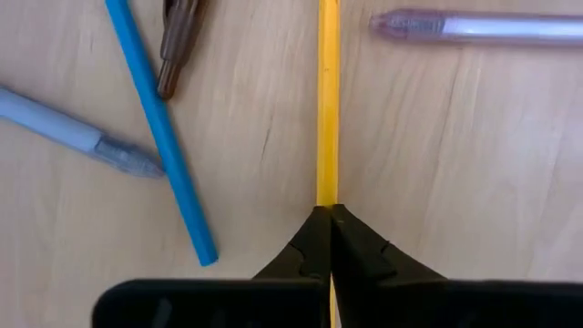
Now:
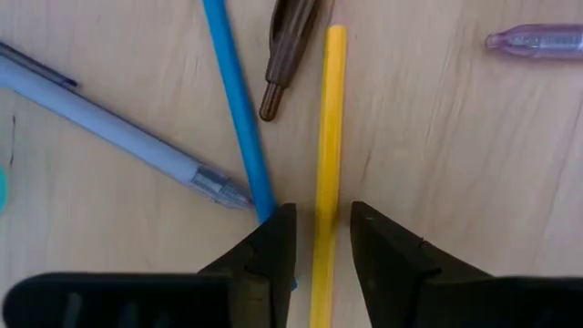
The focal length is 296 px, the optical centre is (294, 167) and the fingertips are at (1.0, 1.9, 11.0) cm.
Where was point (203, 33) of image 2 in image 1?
[99, 7]
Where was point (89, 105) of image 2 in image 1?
out of view
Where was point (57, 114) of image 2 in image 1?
out of view
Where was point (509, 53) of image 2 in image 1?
[389, 34]
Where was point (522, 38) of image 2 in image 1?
[399, 21]
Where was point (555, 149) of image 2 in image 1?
[433, 126]
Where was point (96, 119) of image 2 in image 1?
out of view
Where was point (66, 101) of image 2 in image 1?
out of view
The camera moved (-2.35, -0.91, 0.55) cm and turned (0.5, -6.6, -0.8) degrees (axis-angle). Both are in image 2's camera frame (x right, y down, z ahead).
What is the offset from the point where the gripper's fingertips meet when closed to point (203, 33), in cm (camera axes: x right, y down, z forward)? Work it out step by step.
Same point in image 1: (99, 7)
Lens distortion: small
Without the rotation = (99, 7) rotated by (-0.5, 6.6, 0.8) degrees = (147, 18)
Disparity in x = 147 - 203 = -56 px
Pixels from centre = 147 - 294 = -147 px
Depth = (focal length * move right - pixels from centre * move ahead) / disparity = (296 * (-2.35) - (-147) * 0.55) / (-56) = (-695.6 - (-80.85)) / (-56) = -614.75 / (-56) = 11.0 cm
Right of the camera = (x - centre x) * depth / focal length = (203 - 294) * 11.0 / 296 = -3.4 cm
Down from the camera = (y - centre y) * depth / focal length = (33 - 167) * 11.0 / 296 = -5.0 cm
Offset = (right, down, depth) - fingertips = (-3.4, -5.0, 11.0) - (1.0, 1.9, 11.0) = (-4.4, -6.9, 0.0) cm
Between the fingers? no
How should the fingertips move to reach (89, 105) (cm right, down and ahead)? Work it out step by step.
Same point in image 1: out of view, so can't triangulate
Depth ≈ 10.6 cm
Right of the camera = (x - centre x) * depth / focal length = (89 - 294) * 10.6 / 296 = -7.3 cm
Down from the camera = (y - centre y) * depth / focal length = (105 - 167) * 10.6 / 296 = -2.2 cm
Offset = (right, down, depth) - fingertips = (-7.3, -2.2, 10.6) - (1.0, 1.9, 11.0) = (-8.3, -4.1, -0.4) cm
Between the fingers? no
